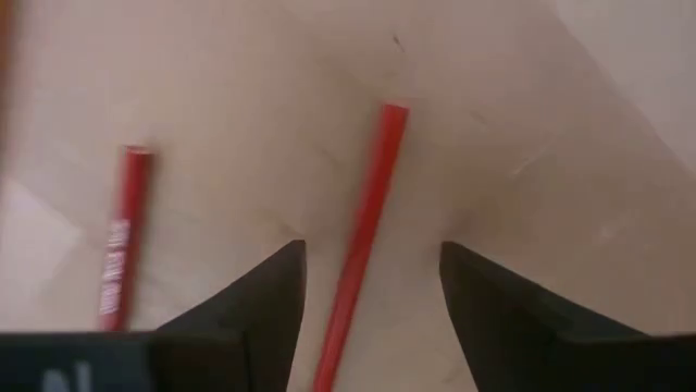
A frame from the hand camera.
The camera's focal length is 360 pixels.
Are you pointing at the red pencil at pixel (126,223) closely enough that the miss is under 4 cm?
No
